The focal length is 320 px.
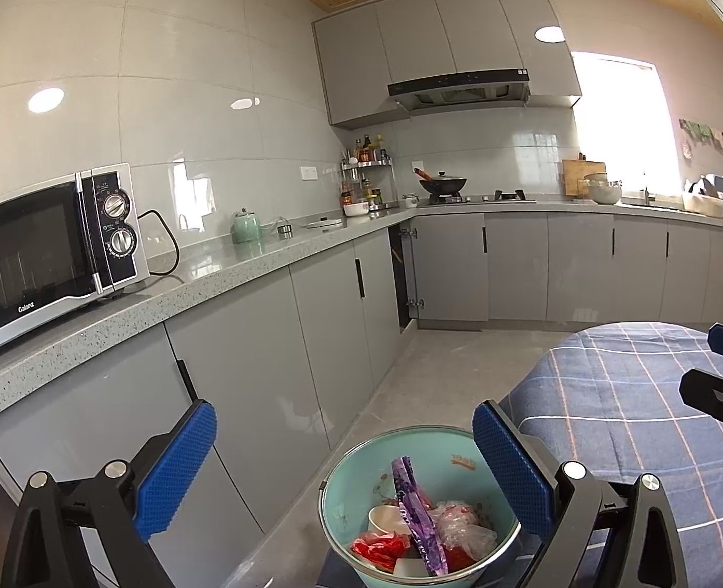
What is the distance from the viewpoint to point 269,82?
4.926 ft

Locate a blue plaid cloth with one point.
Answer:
[618, 388]

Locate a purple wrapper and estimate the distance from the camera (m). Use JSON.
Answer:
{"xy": [418, 518], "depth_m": 0.319}

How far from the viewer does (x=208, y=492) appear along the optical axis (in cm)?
53.3

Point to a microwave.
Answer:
[32,259]

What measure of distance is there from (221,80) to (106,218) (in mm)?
1168

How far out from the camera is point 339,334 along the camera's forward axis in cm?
107.7

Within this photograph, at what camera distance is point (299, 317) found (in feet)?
2.83

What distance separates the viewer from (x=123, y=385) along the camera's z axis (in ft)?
1.30

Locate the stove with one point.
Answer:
(451, 200)

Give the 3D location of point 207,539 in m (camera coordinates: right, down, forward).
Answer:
(-0.342, 0.552, 0.500)

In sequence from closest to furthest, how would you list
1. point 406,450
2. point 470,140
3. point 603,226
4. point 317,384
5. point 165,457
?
point 165,457
point 406,450
point 317,384
point 603,226
point 470,140

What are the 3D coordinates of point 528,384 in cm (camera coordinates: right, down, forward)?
(24.5, 12.7, 40.6)

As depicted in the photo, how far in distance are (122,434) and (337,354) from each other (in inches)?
29.89

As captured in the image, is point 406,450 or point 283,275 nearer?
point 406,450

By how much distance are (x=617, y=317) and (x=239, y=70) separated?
2575mm

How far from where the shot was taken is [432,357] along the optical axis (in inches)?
67.34

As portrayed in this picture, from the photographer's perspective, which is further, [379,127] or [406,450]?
[379,127]

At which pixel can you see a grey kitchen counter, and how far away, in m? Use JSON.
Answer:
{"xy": [219, 279], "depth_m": 0.579}

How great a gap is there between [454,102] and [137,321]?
238.4cm

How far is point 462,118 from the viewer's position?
6.694 ft

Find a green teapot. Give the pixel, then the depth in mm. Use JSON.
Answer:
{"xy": [246, 228], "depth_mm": 1294}

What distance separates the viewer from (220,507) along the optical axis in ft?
1.82
